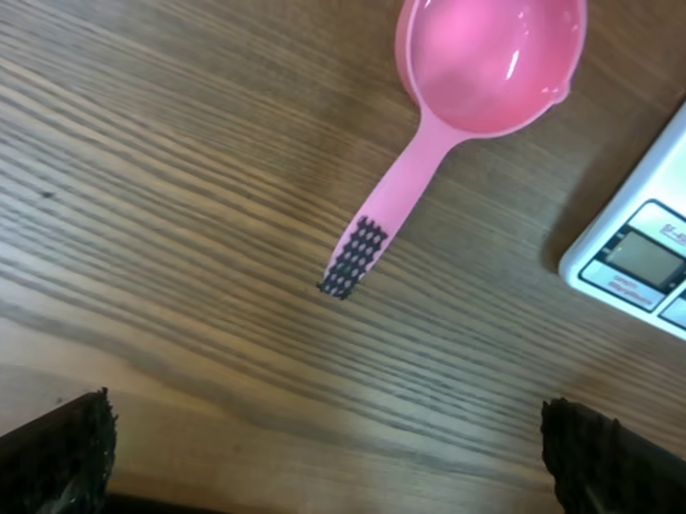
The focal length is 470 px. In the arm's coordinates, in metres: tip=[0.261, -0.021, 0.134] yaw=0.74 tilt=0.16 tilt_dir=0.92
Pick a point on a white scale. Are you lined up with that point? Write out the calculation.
White scale: at (683, 256)
Spot straight below the gripper: (289, 203)
Offset right in the picture ≈ 0.217 m
Offset up in the picture ≈ -0.033 m
Picture right, in the arm's axes = (cos(yaw), sin(yaw)) = (cos(0.74), sin(0.74)) = (0.738, 0.674)
Picture up, in the arm's axes = (-sin(yaw), cos(yaw)) = (-0.674, 0.738)
Move = offset right × picture right + offset up × picture up = 0.217 × (0.738, 0.674) + (-0.033) × (-0.674, 0.738) = (0.182, 0.122) m
Goal = tip + move = (0.261, -0.021) + (0.182, 0.122) = (0.443, 0.101) m
Length of the move = √(0.182² + 0.122²) = 0.219 m
Lined up (within 0.02 m)? 0.219 ≥ 0.02, so no
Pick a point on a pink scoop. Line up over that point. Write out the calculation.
Pink scoop: at (486, 50)
Spot straight below the gripper: (289, 203)
Offset right in the picture ≈ 0.089 m
Offset up in the picture ≈ 0.071 m
Picture right, in the arm's axes = (cos(yaw), sin(yaw)) = (cos(0.74), sin(0.74)) = (0.738, 0.674)
Picture up, in the arm's axes = (-sin(yaw), cos(yaw)) = (-0.674, 0.738)
Move = offset right × picture right + offset up × picture up = 0.089 × (0.738, 0.674) + 0.071 × (-0.674, 0.738) = (0.018, 0.112) m
Goal = tip + move = (0.261, -0.021) + (0.018, 0.112) = (0.279, 0.091) m
Length of the move = √(0.018² + 0.112²) = 0.113 m
Lined up to begin with (within 0.02 m)? 0.113 ≥ 0.02, so no
